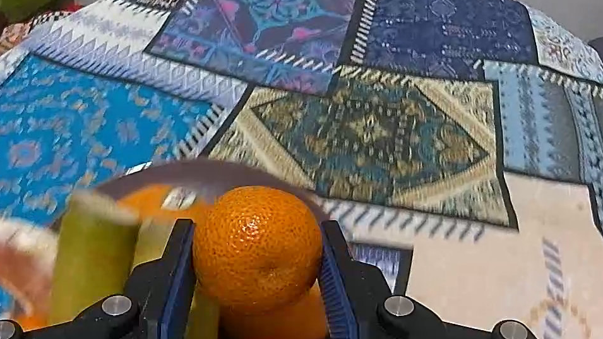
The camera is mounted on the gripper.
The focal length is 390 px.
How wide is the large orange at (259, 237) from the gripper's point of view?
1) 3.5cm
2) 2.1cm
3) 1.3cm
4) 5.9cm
1) 3.5cm
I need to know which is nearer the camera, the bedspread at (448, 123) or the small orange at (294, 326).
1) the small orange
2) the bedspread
1) the small orange
